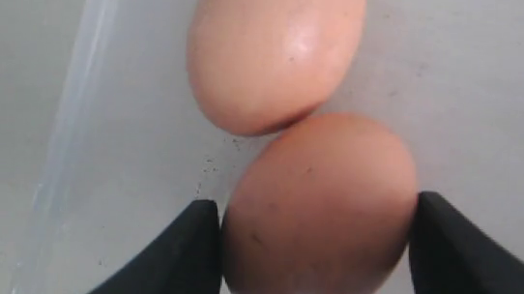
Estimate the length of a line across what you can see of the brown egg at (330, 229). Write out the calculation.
Actual size ≈ 3.8 cm
Endpoints: (245, 172), (391, 269)
Apparent size = √((391 - 245)² + (269 - 172)²) = 175 px
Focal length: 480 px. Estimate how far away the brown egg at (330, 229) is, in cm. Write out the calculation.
Distance = focal length · actual size / apparent size = 480 · 3.8 / 175 = 10.4 cm
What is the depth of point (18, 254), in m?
0.20
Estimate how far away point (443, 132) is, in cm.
13.6
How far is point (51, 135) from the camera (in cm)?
19.1
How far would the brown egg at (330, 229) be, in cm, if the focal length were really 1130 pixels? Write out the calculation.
Distance = focal length · actual size / apparent size = 1130 · 3.8 / 175 = 24.5 cm
